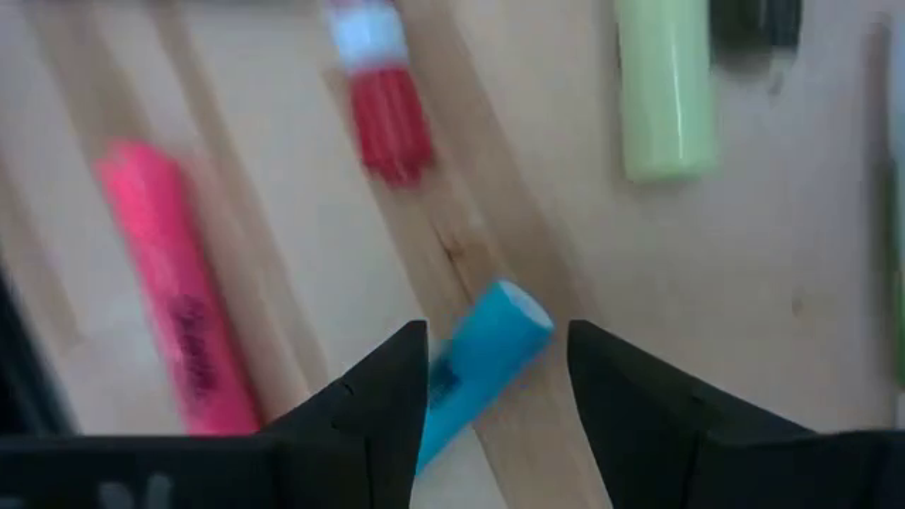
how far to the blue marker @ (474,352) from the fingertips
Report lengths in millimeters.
8 mm
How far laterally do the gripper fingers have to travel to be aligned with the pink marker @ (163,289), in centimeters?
Left 9.2 cm
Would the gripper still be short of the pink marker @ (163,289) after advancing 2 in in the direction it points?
No
